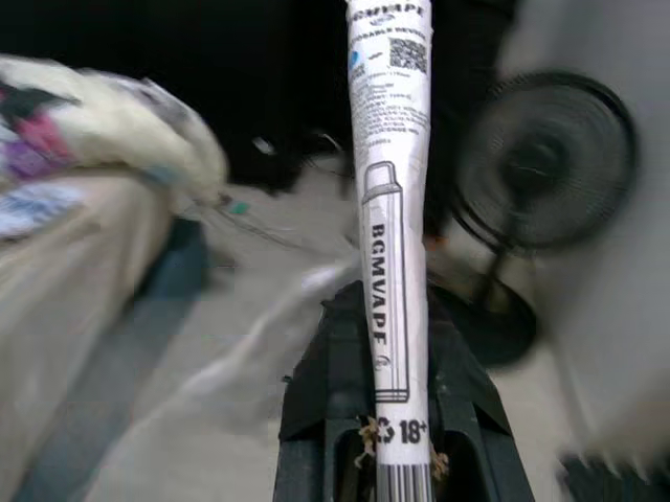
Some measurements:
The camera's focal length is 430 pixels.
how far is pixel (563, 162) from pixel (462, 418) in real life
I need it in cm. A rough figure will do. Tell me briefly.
Roughly 80cm.
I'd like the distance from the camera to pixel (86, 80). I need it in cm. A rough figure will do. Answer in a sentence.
I'd say 72cm.
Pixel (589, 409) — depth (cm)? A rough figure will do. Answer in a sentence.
It's 83cm away.
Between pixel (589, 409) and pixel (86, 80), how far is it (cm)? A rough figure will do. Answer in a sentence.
That's roughly 110cm.
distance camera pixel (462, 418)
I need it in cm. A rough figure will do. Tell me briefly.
7cm.
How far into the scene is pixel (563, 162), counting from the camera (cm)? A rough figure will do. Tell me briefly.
Approximately 75cm.
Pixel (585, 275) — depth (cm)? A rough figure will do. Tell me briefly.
Roughly 90cm.
